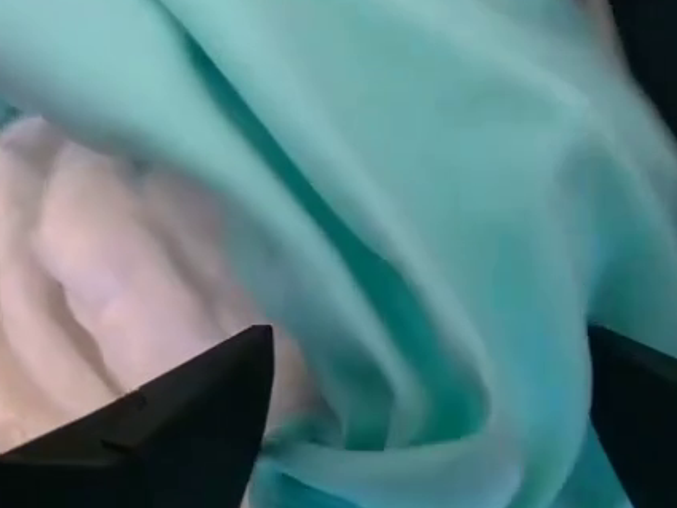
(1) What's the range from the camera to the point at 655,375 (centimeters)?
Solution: Around 7.8 cm.
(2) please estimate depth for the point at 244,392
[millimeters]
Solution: Around 88 mm.
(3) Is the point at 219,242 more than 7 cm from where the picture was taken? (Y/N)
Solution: Y.
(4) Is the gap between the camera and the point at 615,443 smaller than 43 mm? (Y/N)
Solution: N.
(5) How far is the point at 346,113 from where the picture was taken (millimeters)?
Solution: Around 88 mm.
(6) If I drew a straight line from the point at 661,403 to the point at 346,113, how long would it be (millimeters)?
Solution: Around 69 mm.
